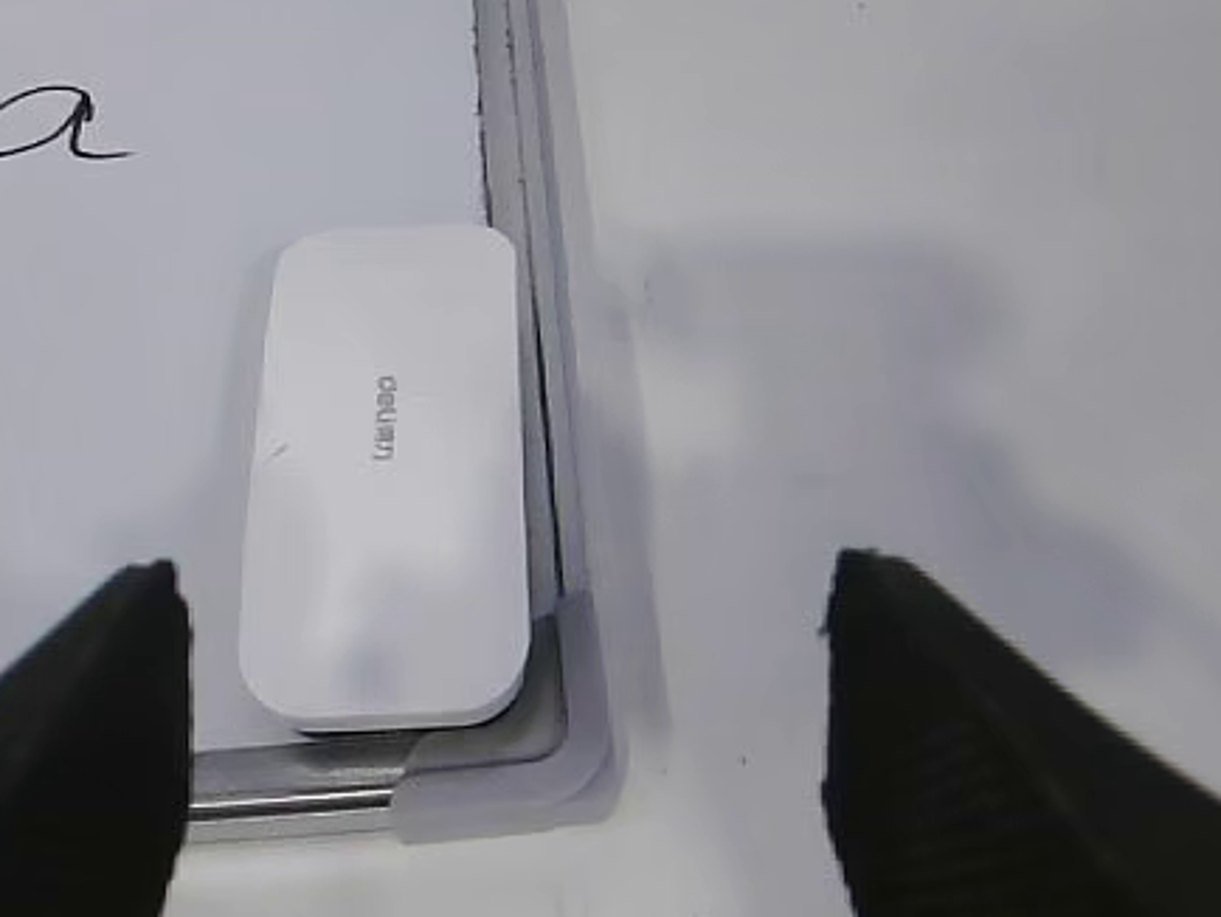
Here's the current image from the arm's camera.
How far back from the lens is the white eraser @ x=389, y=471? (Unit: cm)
Its depth is about 31.5 cm.
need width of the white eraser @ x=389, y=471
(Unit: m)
0.063 m or so.
